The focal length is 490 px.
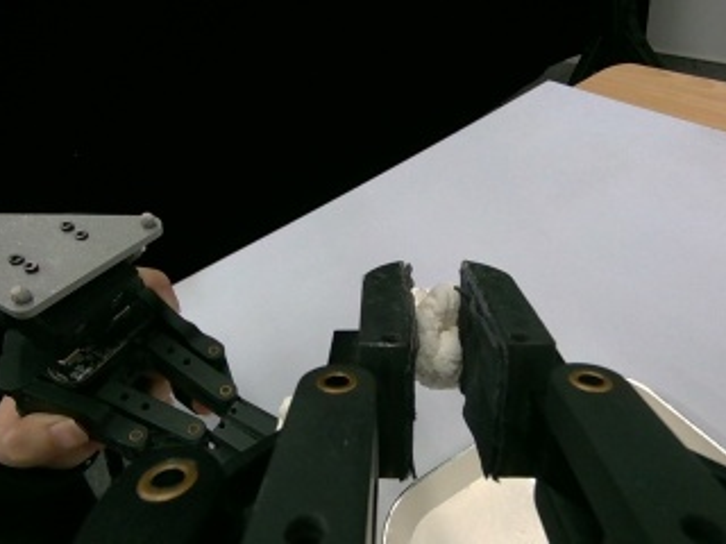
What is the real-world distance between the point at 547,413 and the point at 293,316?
0.351m

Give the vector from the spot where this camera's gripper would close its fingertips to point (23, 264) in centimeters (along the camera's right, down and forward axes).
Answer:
(-13.7, -0.9, 7.2)

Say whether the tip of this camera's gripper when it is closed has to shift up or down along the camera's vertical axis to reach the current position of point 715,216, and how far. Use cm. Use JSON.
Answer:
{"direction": "up", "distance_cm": 4.4}

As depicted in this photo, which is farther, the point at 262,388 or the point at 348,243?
the point at 348,243

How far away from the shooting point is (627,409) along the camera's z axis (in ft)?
0.199

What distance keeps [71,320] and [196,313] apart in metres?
0.271

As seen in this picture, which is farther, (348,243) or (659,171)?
(348,243)

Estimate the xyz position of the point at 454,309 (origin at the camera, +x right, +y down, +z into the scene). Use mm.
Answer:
(18, 7, 96)

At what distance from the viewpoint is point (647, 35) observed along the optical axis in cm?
132.7

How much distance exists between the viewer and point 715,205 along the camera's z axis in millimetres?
322

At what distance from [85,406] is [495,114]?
481 mm

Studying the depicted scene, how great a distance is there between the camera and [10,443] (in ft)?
0.754

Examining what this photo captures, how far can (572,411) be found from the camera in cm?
6.0

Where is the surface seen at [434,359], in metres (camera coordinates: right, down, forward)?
(0.013, 0.016, 0.090)

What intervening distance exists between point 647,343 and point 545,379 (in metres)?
0.239

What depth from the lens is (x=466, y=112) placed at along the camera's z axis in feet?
3.773

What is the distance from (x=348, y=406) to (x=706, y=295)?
293mm

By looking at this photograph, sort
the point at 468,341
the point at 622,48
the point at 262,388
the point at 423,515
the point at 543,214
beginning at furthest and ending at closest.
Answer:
the point at 622,48, the point at 543,214, the point at 262,388, the point at 423,515, the point at 468,341

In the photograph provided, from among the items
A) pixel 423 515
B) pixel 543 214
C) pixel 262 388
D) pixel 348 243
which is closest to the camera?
pixel 423 515

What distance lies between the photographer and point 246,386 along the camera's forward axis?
0.368 meters

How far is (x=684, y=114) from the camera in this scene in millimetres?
433

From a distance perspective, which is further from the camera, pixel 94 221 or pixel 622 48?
pixel 622 48

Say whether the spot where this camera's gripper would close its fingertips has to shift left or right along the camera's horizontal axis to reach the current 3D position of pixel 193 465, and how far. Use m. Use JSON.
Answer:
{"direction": "left", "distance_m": 0.034}

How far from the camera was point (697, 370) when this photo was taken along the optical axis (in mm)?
247

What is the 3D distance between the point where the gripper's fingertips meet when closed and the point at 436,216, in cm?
33.2

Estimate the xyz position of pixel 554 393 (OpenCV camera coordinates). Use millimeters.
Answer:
(26, 17, 66)

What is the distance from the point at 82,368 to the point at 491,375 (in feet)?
0.649
